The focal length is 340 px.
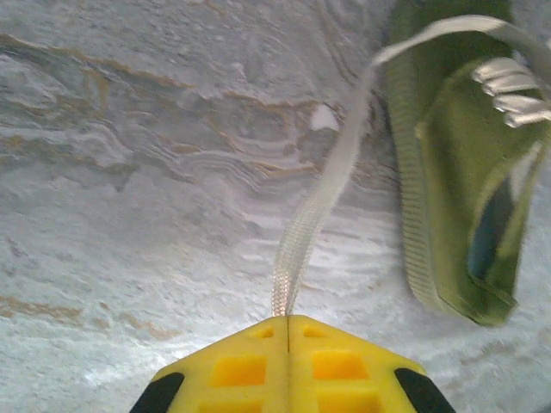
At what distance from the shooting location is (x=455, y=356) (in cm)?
29.1

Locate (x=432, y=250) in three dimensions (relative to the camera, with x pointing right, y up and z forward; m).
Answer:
(0.102, -0.029, 0.225)

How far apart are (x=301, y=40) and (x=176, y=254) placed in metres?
0.156

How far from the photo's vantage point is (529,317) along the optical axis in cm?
32.9

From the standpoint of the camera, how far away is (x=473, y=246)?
0.226 metres

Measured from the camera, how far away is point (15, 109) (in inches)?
6.37

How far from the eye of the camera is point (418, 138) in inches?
8.51

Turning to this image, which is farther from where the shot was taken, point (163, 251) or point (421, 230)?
point (421, 230)

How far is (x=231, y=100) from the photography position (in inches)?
7.98

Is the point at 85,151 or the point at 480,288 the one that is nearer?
the point at 85,151

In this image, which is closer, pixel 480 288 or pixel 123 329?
pixel 123 329

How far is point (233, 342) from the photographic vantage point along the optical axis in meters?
0.074

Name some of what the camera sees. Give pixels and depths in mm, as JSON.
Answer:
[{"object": "shoe", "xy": [456, 163], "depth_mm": 215}]

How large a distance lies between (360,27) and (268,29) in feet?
0.231

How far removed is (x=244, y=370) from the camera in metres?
0.072

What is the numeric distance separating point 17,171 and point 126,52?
0.267 ft

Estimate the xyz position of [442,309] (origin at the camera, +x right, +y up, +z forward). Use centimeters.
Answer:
(11.7, -7.3, 23.9)

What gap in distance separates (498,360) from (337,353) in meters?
0.332
